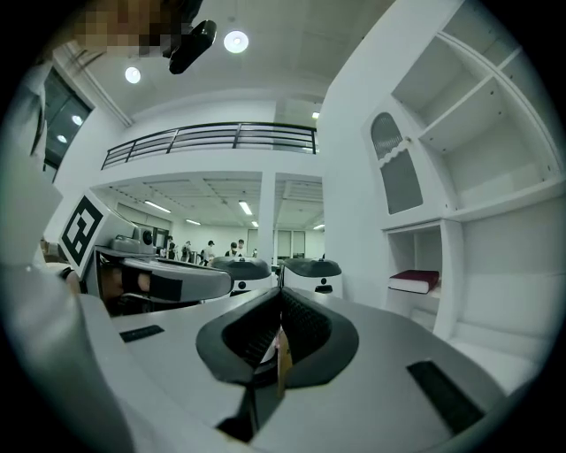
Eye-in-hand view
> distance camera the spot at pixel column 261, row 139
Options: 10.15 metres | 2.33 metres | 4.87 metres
2.33 metres
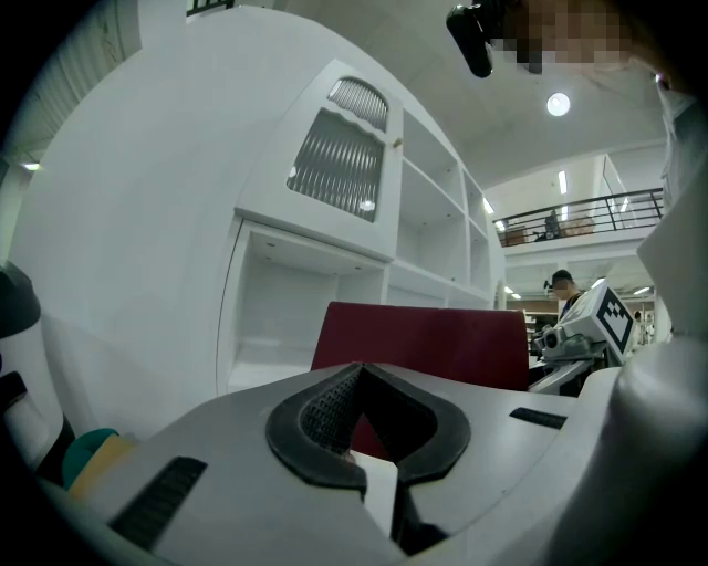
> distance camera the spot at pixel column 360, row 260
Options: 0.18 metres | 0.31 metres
0.31 metres
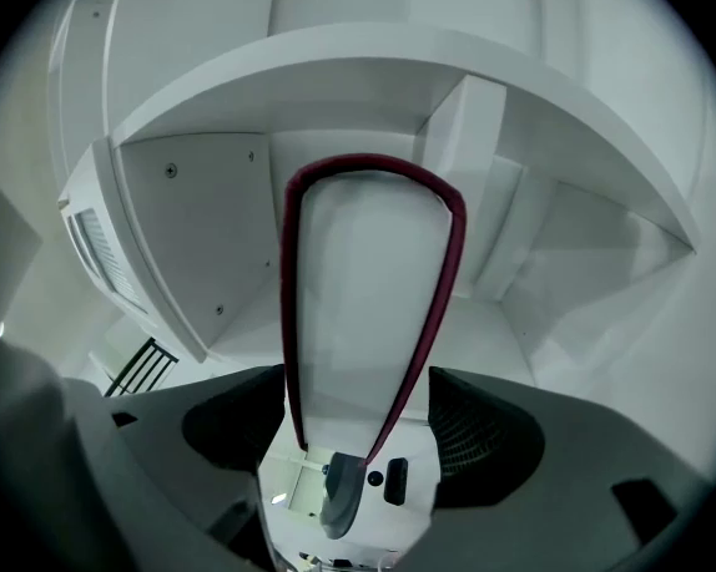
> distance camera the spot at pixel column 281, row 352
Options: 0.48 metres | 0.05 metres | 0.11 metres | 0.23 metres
0.23 metres
